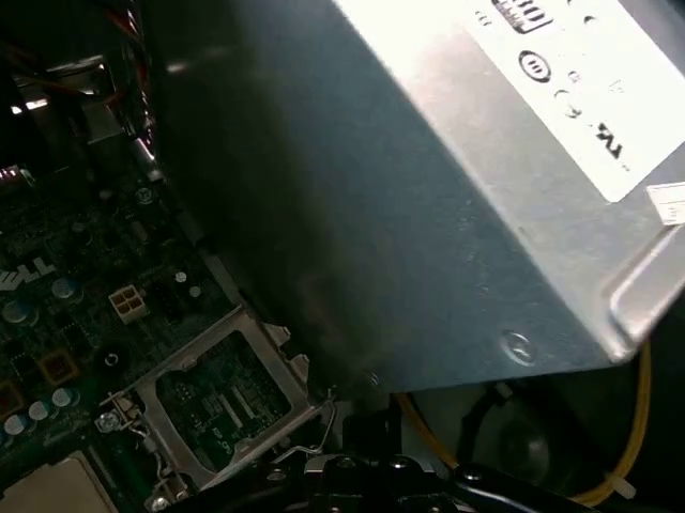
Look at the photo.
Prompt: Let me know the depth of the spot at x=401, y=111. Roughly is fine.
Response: ~6 cm

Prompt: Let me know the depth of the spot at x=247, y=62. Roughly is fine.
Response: ~9 cm

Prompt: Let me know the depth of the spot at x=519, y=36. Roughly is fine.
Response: ~7 cm

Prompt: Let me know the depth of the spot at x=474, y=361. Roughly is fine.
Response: ~8 cm

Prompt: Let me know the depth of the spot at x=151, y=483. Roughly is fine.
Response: ~15 cm

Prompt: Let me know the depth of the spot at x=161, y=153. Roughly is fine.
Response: ~19 cm

